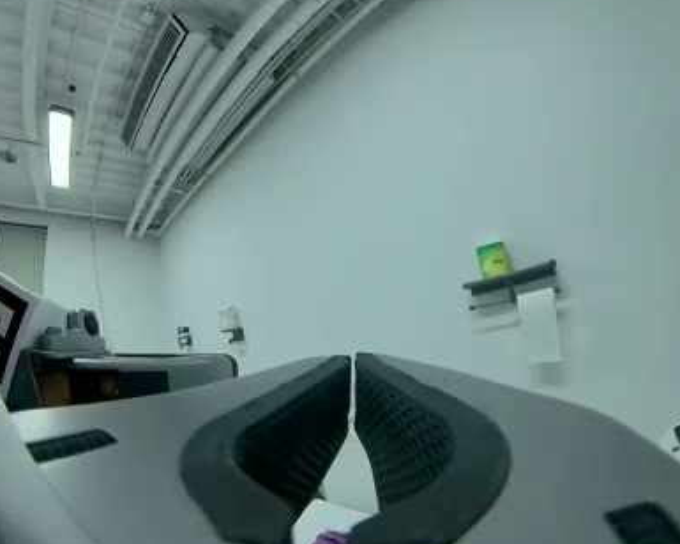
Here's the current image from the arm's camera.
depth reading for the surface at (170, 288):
10.4 feet
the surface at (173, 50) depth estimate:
3.5 feet
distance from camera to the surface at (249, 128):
5.7 feet
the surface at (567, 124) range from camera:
2.0 feet
